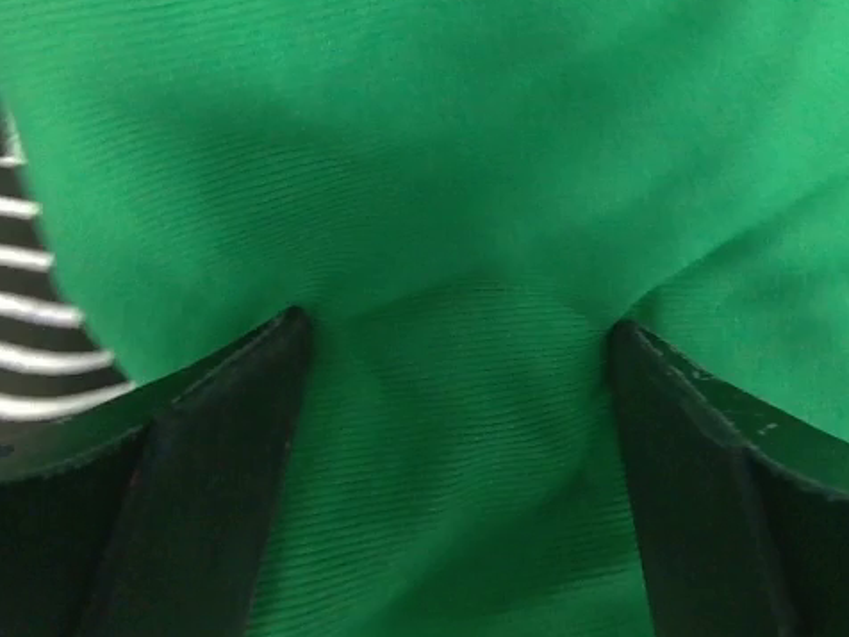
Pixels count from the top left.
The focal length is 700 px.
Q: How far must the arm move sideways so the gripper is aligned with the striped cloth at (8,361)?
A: 3.5 inches left.
